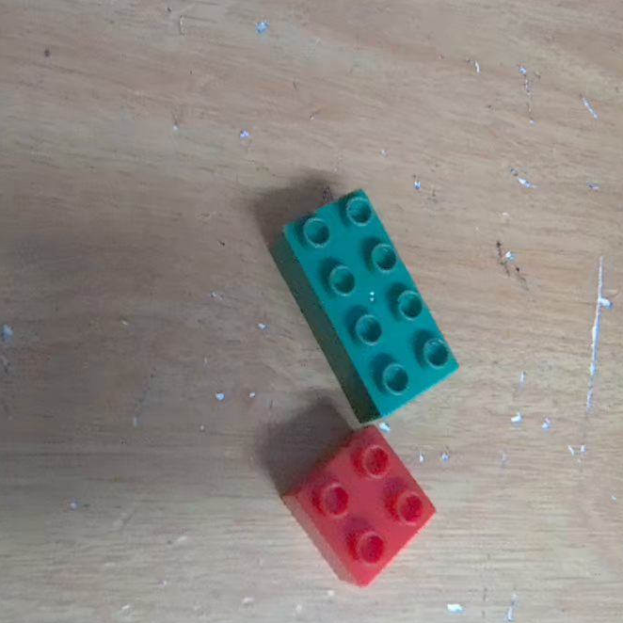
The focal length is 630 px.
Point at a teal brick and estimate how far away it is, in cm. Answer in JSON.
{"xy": [338, 259], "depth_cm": 20.2}
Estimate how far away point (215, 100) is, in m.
0.222
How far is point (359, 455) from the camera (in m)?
0.187
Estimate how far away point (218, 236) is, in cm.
21.1
